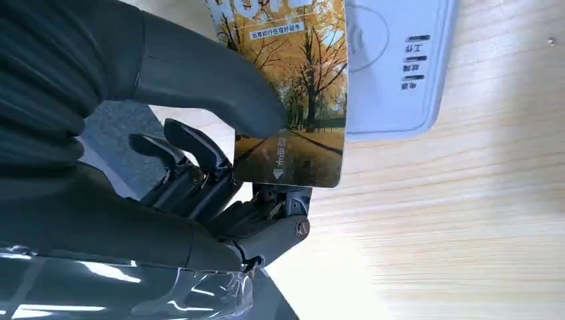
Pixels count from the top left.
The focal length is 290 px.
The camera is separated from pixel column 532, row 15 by 12.5 centimetres.
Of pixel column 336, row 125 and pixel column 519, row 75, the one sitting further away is pixel column 519, row 75.
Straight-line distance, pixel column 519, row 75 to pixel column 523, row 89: 0.9 centimetres.
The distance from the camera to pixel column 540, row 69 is 13.8 centimetres.
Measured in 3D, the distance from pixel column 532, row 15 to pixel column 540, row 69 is 2.8 centimetres.
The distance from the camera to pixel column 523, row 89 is 14.6 centimetres.
